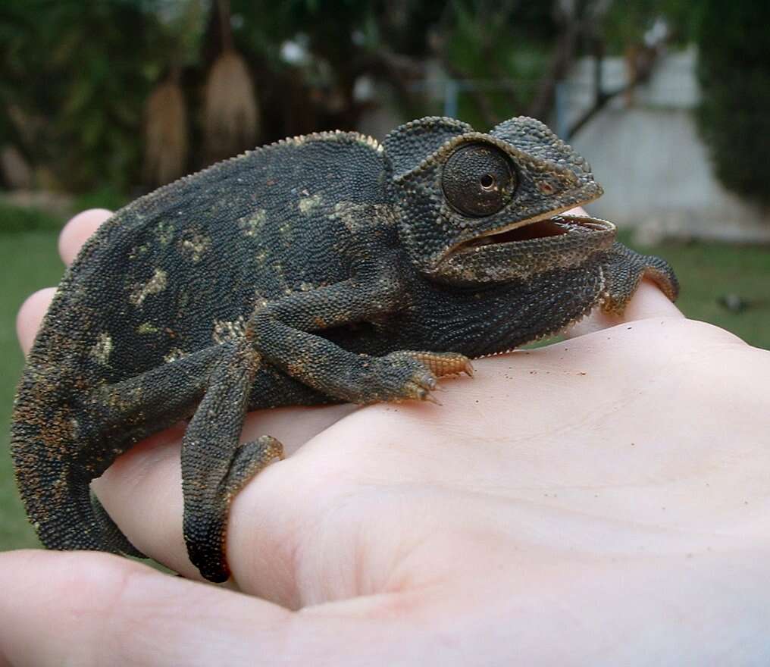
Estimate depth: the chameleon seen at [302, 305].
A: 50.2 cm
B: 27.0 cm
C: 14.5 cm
B
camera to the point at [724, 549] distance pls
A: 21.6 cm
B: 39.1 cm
A
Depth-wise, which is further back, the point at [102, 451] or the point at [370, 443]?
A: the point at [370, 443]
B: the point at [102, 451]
B
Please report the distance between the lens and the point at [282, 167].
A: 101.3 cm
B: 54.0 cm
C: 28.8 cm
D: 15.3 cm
C
